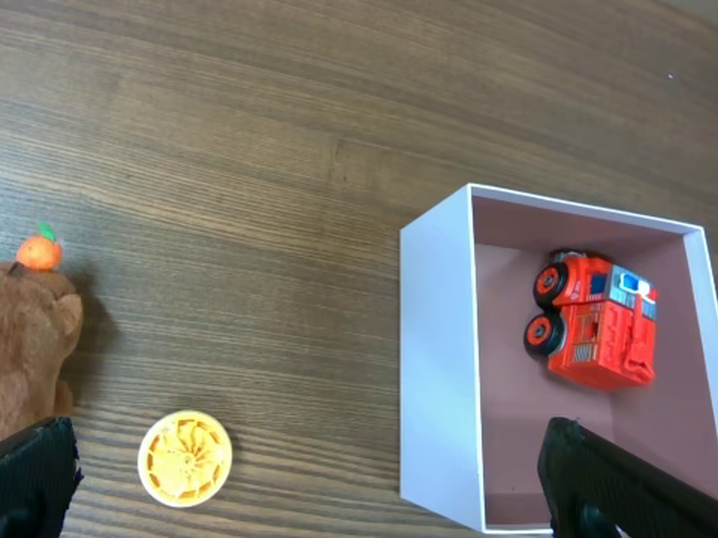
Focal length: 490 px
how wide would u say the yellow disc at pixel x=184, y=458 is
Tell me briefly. The yellow disc at pixel x=184, y=458 measures 51 mm across.
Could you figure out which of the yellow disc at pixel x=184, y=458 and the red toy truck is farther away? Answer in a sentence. Comparing how far the yellow disc at pixel x=184, y=458 and the red toy truck are from the camera, the farther is the red toy truck.
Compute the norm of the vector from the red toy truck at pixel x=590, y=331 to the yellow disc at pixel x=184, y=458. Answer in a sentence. Going straight from the red toy truck at pixel x=590, y=331 to the yellow disc at pixel x=184, y=458 covers 283 mm.
